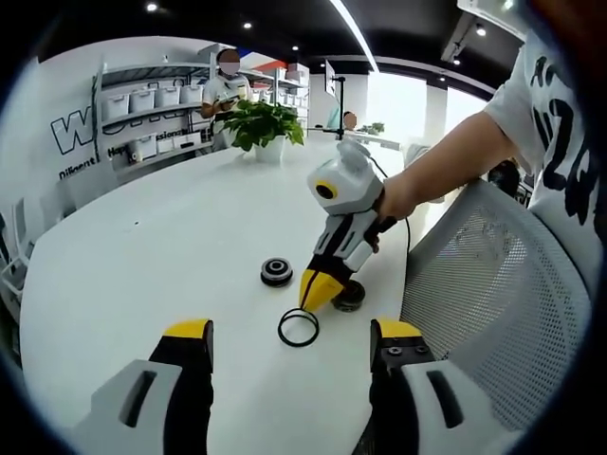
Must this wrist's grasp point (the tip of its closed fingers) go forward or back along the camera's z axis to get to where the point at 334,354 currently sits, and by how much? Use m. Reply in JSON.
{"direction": "forward", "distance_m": 0.067}

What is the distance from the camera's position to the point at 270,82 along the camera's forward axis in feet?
9.92

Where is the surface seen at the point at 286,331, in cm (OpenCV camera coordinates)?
(-1.5, 11.4, 20.8)

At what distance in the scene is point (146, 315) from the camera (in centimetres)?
19.8

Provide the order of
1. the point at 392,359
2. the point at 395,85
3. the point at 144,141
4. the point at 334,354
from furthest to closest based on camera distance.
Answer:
1. the point at 395,85
2. the point at 144,141
3. the point at 334,354
4. the point at 392,359

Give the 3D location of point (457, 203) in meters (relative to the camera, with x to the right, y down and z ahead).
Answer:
(0.254, -0.045, 0.250)

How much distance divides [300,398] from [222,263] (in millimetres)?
227

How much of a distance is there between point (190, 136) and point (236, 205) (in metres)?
2.43

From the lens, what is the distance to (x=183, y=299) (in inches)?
9.15

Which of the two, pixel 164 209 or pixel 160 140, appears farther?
pixel 160 140

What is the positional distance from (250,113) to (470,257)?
3.001 ft

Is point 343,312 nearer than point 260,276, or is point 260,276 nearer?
point 343,312

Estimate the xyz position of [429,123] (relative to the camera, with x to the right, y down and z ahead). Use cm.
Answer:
(315.6, -262.9, 366.1)

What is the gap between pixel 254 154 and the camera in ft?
3.44

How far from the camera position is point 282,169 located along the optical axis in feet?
2.53

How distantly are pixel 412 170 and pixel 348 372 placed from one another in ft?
0.89

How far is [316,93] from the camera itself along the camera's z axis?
4.41 m

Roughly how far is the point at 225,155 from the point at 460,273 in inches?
47.21

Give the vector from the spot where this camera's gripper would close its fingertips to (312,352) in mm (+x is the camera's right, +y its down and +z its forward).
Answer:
(9, 70, 70)

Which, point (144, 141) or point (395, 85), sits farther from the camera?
point (395, 85)

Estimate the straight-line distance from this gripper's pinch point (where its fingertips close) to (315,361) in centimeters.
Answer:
9.8

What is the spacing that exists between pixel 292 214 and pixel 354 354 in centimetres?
31.9

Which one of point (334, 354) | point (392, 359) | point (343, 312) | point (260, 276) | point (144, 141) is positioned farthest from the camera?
point (144, 141)

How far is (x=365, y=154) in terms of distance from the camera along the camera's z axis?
0.666 feet

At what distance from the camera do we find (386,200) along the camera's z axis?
0.23 m

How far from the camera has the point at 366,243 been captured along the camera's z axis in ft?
0.67

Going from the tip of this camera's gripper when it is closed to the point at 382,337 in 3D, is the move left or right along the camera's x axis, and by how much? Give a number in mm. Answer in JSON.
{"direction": "right", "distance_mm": 37}
